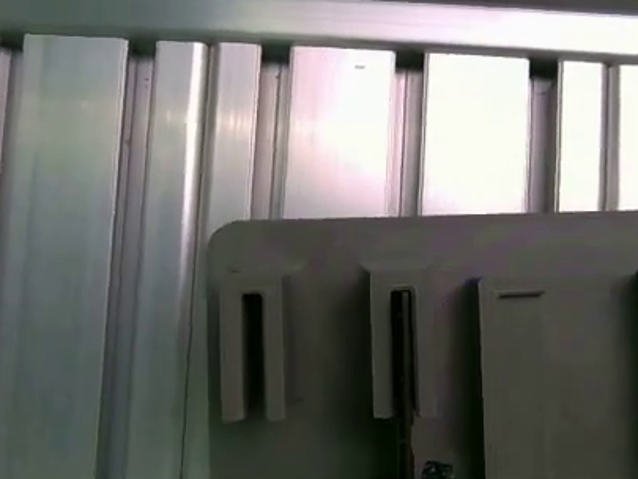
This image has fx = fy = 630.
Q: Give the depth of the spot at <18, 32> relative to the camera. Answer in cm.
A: 18.6 centimeters.
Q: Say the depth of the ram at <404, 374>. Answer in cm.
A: 15.1 centimeters.
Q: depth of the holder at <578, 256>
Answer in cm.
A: 16.9 centimeters.
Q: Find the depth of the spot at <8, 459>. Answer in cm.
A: 18.1 centimeters.
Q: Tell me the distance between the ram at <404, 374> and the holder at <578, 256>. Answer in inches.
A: 2.4 inches.
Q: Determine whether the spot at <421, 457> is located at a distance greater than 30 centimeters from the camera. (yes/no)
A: No.
